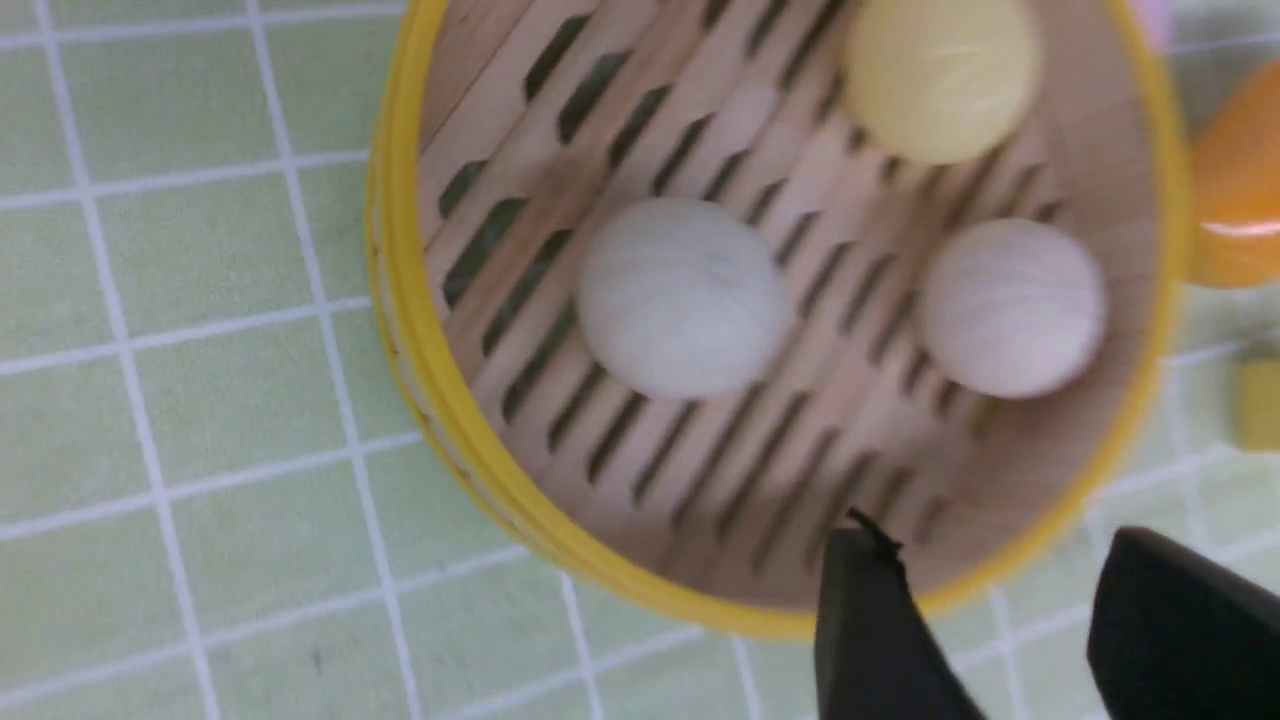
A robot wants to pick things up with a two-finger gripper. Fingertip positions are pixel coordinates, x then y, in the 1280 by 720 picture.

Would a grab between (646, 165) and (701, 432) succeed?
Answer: Yes

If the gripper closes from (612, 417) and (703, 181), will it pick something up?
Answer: Yes

